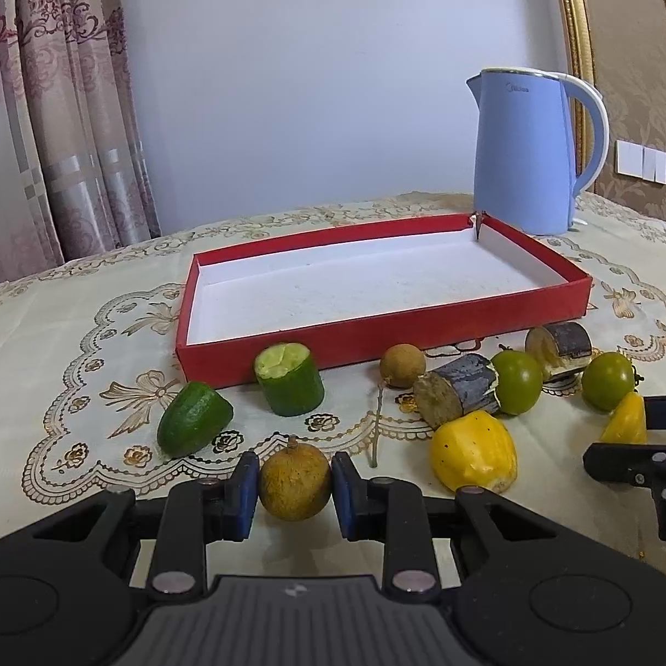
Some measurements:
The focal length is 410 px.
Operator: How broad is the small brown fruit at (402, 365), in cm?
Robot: 2.8
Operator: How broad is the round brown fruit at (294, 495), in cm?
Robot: 2.8
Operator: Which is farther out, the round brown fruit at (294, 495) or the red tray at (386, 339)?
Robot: red tray
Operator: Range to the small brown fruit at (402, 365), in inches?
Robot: 9.1
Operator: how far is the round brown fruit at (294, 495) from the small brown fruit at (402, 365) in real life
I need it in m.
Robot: 0.127
